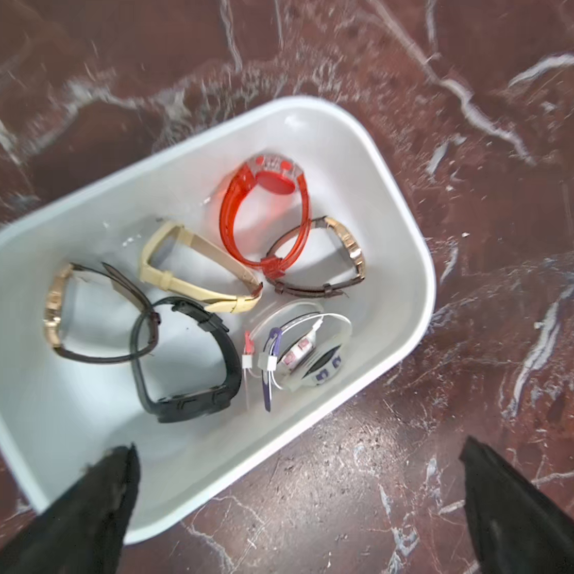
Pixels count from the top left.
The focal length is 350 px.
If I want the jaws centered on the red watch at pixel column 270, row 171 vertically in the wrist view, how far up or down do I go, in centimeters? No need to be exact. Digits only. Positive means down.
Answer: -3
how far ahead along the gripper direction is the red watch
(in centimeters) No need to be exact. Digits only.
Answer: 17
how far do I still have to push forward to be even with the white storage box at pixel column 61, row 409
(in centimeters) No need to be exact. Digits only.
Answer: 8
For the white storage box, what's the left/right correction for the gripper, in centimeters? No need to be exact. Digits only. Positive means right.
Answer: -14
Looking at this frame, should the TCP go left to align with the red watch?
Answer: yes
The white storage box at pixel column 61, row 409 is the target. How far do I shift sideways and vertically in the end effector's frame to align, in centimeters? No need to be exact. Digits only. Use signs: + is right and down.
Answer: (-14, 8)
